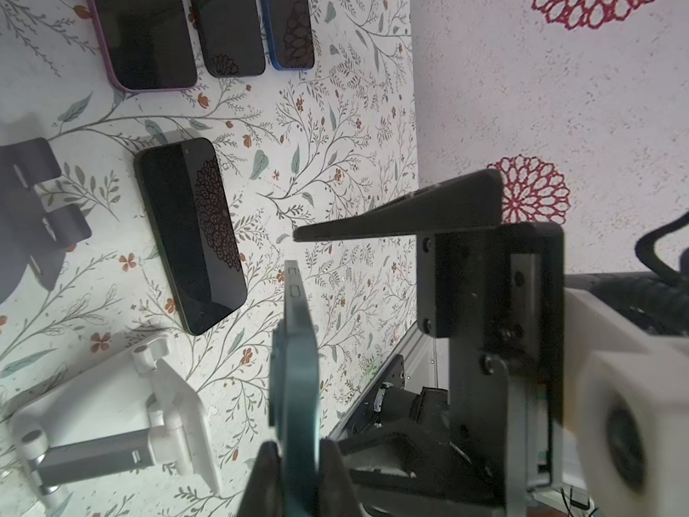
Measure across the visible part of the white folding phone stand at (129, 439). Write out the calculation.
Actual size ≈ 11.0 cm
Opposite edges: (32, 485), (202, 406)
Size in the image = sqrt((202 - 32)^2 + (485 - 406)^2) = 187 px
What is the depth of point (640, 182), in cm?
57.3
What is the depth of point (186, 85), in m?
0.282
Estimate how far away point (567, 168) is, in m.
0.622
